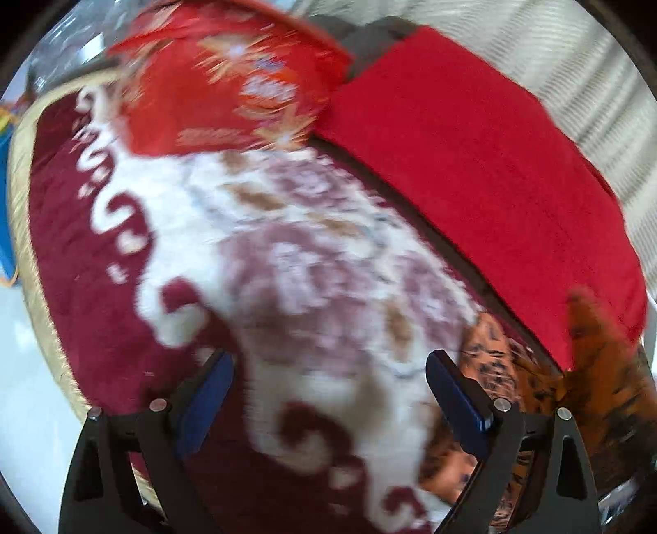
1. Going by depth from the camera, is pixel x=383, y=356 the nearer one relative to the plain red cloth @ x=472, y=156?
yep
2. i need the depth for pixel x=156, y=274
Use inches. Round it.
around 6 inches
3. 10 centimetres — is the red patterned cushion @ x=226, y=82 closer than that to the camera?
nope
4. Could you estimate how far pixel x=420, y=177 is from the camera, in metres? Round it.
around 0.45 metres
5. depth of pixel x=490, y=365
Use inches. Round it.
around 10 inches
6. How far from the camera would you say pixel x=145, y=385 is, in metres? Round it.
around 0.11 metres
